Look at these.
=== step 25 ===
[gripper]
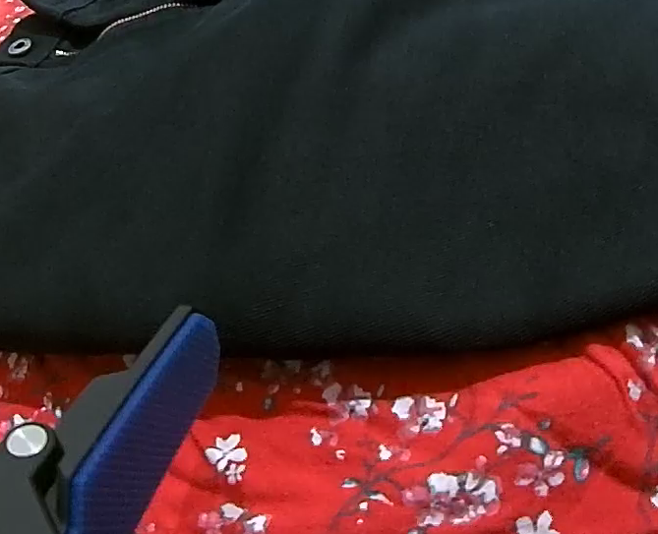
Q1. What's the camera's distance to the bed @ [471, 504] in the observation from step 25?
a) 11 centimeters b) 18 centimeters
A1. a) 11 centimeters

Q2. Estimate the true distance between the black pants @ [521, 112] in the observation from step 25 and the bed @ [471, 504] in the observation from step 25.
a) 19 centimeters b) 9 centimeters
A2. b) 9 centimeters

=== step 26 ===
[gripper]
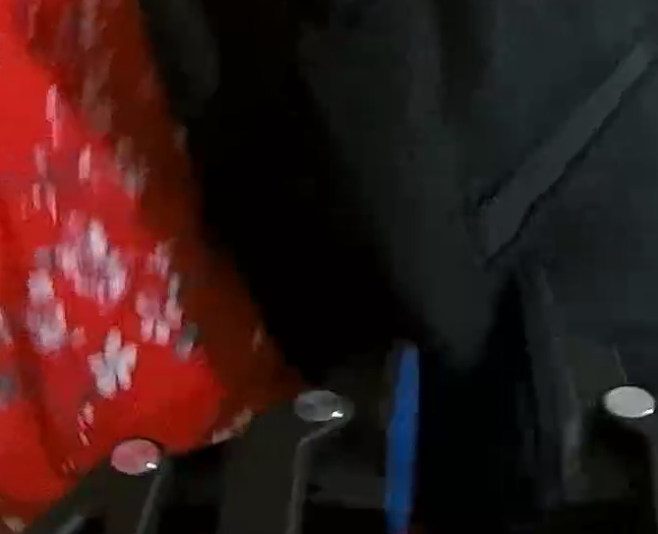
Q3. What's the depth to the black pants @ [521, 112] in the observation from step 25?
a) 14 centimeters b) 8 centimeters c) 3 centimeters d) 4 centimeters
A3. a) 14 centimeters

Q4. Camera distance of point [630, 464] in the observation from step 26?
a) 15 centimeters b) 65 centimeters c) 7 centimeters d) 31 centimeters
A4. c) 7 centimeters

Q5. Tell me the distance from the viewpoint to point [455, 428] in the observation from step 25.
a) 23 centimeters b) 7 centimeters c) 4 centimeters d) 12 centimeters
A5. d) 12 centimeters

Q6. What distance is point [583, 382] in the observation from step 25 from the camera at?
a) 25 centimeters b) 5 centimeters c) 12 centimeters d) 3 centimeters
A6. c) 12 centimeters

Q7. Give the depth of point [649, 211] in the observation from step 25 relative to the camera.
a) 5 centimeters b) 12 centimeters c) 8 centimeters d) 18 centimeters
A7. b) 12 centimeters

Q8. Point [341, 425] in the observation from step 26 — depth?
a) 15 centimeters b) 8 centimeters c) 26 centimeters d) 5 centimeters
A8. b) 8 centimeters

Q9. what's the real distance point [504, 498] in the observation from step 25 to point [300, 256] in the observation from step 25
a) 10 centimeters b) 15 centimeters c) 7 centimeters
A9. c) 7 centimeters

